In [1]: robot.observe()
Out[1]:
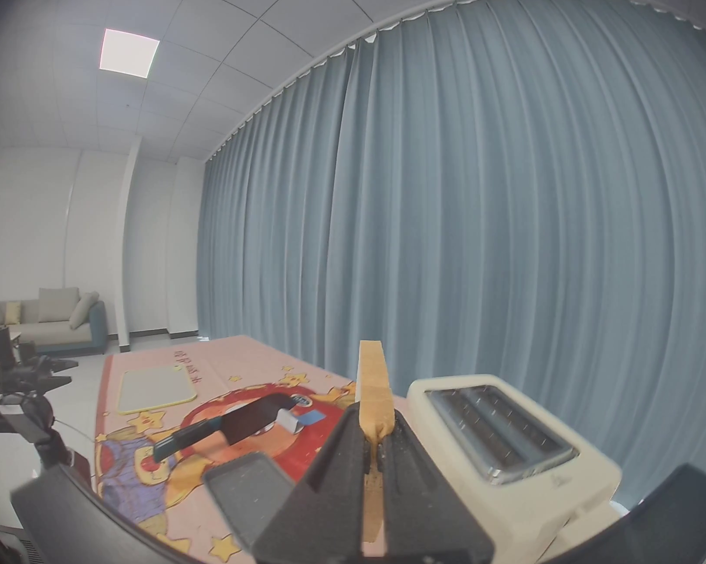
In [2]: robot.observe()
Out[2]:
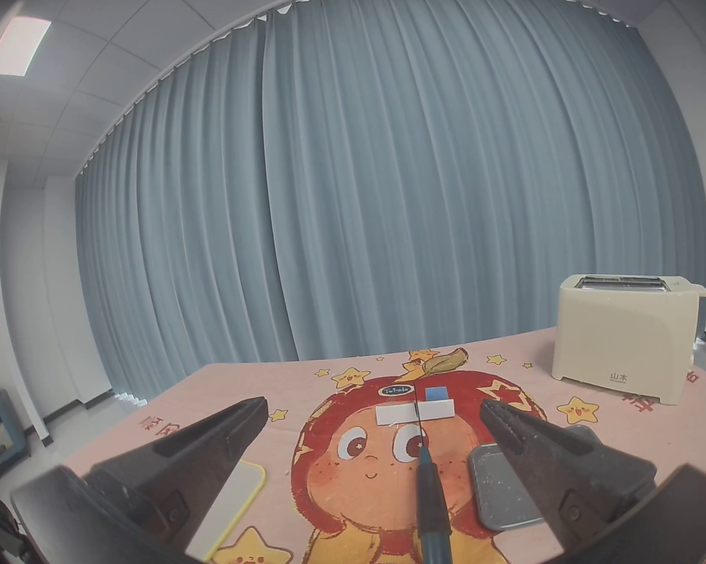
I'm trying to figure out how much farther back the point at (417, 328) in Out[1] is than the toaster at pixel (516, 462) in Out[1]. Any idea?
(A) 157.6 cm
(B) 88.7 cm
(B)
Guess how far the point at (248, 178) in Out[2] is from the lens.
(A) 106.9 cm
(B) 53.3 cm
(A)
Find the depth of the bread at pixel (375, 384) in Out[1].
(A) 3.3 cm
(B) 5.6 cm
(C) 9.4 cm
(C)
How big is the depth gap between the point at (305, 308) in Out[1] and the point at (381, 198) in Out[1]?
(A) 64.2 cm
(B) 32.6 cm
(B)
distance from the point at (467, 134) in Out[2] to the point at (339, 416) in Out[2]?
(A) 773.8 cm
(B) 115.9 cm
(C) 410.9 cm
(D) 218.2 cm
(B)
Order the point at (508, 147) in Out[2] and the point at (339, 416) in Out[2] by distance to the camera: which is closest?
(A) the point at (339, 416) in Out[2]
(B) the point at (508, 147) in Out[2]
(A)
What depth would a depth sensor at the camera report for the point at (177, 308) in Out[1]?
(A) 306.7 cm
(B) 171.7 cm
(A)
